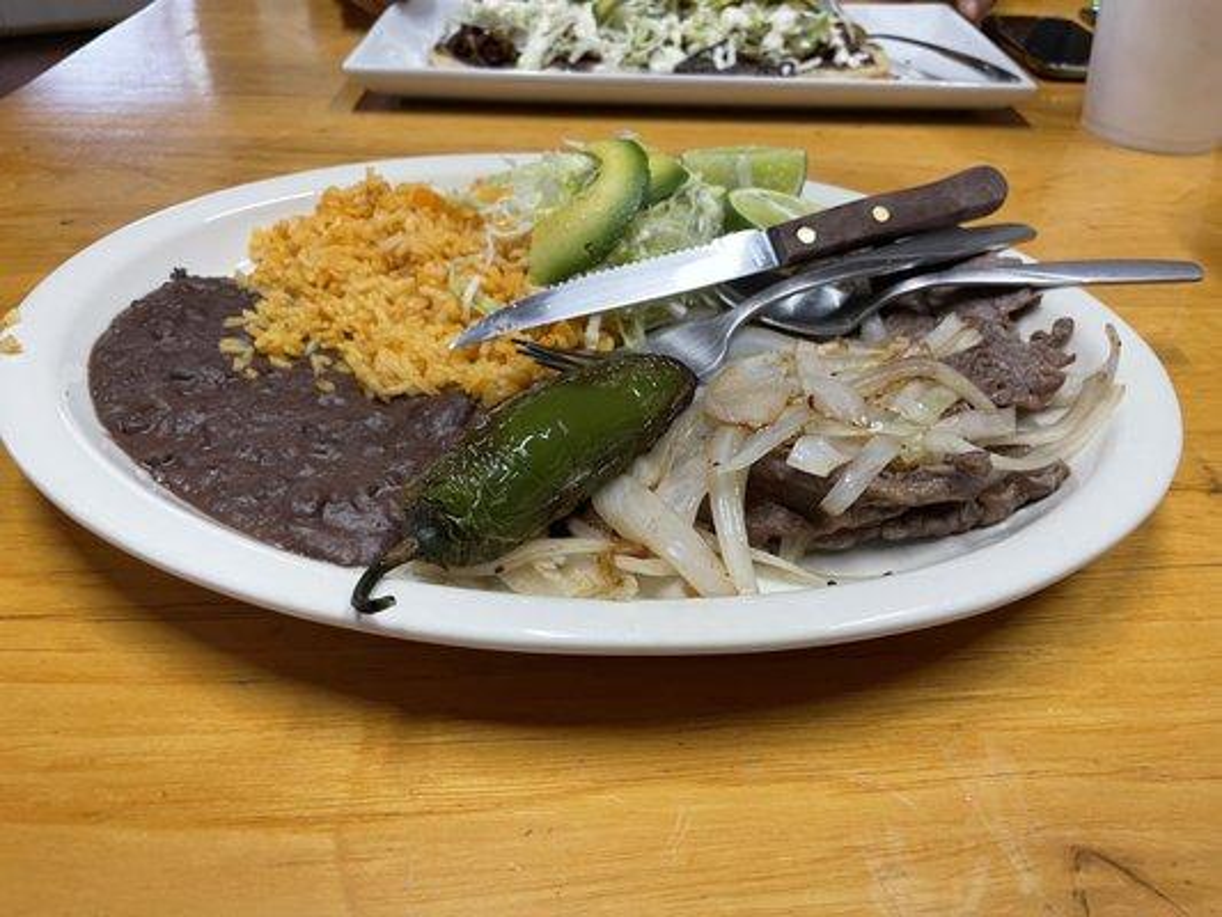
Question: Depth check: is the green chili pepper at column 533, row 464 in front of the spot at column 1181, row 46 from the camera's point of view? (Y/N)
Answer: Y

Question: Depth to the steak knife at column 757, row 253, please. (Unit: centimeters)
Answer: The depth is 47.3 centimeters.

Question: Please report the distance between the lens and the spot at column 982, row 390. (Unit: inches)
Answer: Roughly 17.2 inches from the viewpoint.

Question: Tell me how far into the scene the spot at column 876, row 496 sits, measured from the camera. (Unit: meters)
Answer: Close to 0.406 meters.

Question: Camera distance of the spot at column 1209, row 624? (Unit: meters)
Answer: Roughly 0.417 meters from the viewpoint.

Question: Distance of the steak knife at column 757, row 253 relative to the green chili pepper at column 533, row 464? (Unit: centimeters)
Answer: It comes to 11.6 centimeters.

